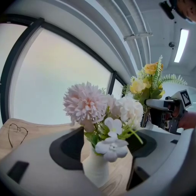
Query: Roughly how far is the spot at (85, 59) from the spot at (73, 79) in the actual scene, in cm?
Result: 39.1 cm
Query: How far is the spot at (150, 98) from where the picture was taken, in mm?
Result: 143 mm
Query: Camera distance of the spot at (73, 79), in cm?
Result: 79.9 cm
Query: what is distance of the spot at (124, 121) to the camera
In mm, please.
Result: 70 mm
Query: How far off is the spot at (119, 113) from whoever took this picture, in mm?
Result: 76 mm
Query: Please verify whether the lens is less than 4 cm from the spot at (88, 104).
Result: Nope
